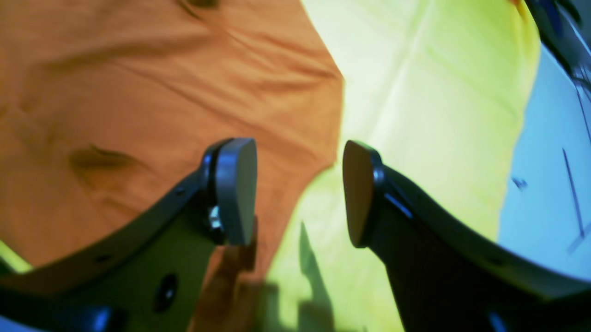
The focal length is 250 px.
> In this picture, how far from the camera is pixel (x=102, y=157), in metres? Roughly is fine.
0.21m
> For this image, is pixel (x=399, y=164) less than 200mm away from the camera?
no
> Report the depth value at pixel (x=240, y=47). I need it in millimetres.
264mm
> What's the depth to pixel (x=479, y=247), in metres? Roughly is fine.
0.06m
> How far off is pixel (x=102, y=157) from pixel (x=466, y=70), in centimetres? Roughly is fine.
47cm
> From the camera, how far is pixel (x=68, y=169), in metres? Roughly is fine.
0.20m
